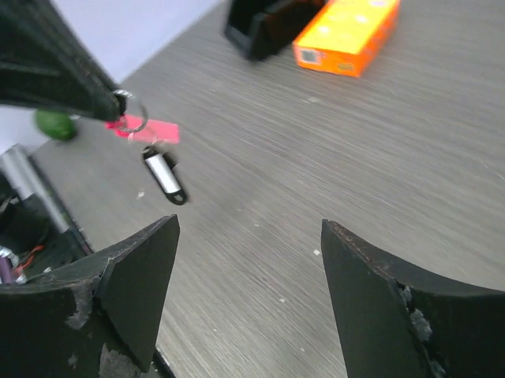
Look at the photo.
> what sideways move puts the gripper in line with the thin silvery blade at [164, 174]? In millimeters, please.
Just about 61 mm to the left.
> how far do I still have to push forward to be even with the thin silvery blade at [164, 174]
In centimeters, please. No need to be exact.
It's 7 cm.
